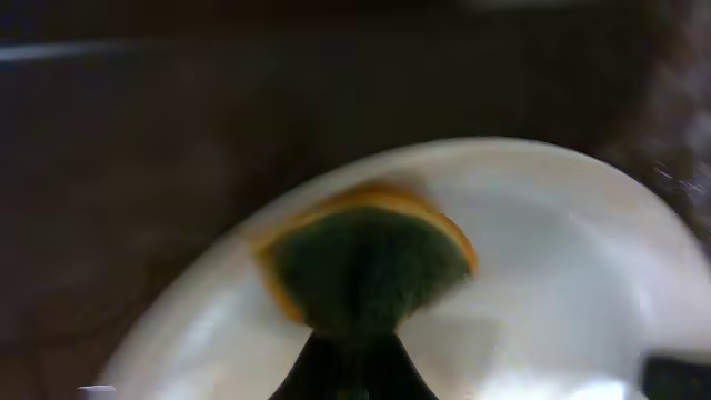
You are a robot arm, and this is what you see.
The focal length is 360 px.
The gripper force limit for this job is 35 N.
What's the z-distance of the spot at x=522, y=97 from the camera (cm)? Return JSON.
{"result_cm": 10.4}

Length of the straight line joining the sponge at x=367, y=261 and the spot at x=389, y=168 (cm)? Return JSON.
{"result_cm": 2.6}

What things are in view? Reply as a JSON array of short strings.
["white dish", "dark green and orange-yellow piece", "black gripper tips", "dark surface"]

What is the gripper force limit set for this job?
35 N

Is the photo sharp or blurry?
The photo is blurry.

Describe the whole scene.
A blurry close-up shows a round white dish on a dark surface. A dark green piece with an orange-yellow edge is over the dish, with black gripper tips at the bottom of the view.

